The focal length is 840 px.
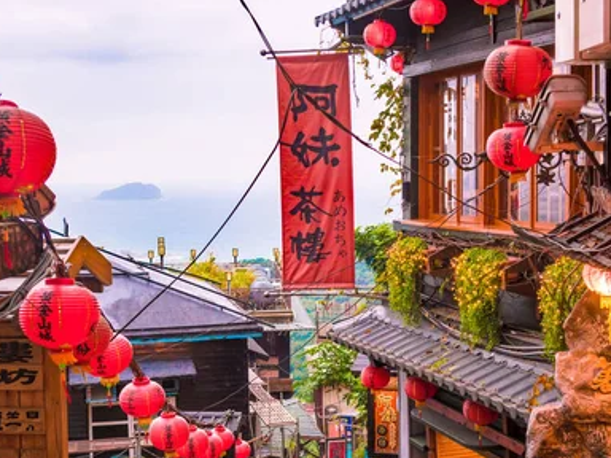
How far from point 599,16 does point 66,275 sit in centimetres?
567

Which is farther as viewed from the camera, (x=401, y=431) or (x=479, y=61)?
(x=401, y=431)

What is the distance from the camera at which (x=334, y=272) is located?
1320 centimetres

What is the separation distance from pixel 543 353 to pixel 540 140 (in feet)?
13.7

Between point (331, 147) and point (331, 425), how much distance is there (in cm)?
3306

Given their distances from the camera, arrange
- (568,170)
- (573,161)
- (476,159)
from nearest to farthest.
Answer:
1. (573,161)
2. (568,170)
3. (476,159)

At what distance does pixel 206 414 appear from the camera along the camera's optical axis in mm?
19154

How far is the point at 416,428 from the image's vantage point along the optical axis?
16239mm

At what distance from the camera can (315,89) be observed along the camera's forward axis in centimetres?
1275

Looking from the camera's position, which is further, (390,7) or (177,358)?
(177,358)

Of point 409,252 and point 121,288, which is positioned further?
point 121,288

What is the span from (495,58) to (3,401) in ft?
22.7

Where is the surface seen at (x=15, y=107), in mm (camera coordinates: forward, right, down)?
(6559, -2260, -949)

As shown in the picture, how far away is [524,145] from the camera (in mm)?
9733

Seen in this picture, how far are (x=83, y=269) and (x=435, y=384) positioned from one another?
6.06 m

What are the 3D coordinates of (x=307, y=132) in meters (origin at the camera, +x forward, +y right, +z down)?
(12.84, 0.04, -1.48)

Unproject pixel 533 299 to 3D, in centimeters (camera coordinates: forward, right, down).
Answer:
(1186, 325, 101)

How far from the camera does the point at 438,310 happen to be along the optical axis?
14480mm

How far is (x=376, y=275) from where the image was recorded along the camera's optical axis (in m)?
17.2

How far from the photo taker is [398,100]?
15897 millimetres

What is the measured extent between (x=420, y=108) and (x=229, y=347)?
13.2 m

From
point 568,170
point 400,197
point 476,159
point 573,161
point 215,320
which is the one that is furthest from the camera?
point 215,320

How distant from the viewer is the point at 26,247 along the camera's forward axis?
9998mm
